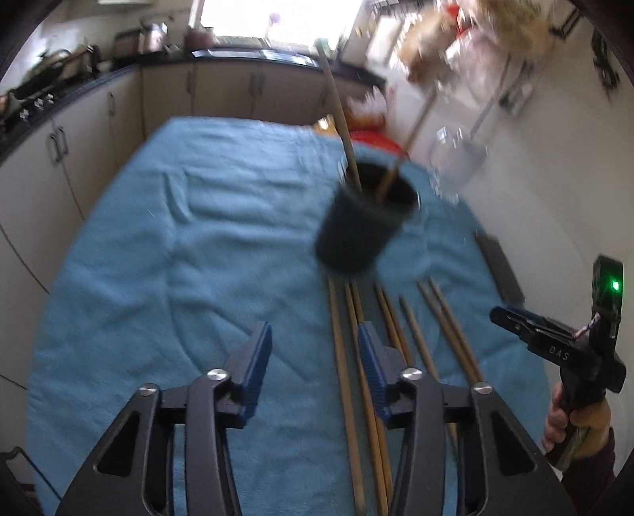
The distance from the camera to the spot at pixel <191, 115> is 112.0 cm.
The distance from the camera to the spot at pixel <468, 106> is 56.1 cm.
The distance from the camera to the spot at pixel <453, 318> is 26.4 cm.
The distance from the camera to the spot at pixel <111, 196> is 23.3 cm.
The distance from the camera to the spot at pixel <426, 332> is 24.5 cm.
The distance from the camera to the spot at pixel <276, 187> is 32.5 cm.
